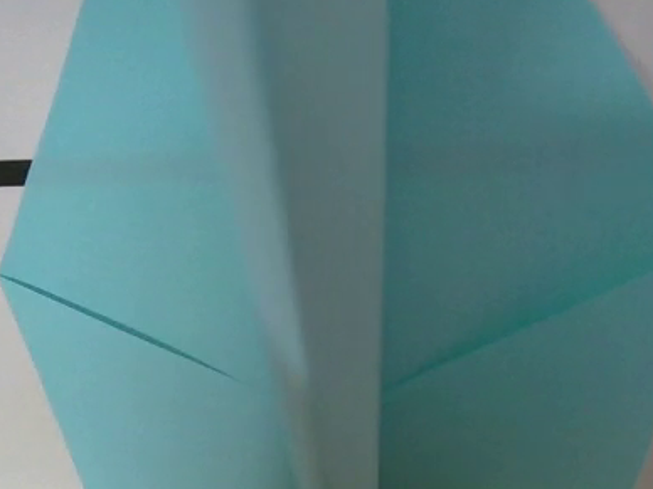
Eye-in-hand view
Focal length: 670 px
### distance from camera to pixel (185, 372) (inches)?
about 3.8in

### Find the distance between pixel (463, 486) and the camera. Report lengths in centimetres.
about 8.7cm

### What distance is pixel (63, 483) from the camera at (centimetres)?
about 10.1cm

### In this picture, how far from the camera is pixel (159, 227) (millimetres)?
about 98mm

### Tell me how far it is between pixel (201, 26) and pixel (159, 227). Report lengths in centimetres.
about 2.9cm

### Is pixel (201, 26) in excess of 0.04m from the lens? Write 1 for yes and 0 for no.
1

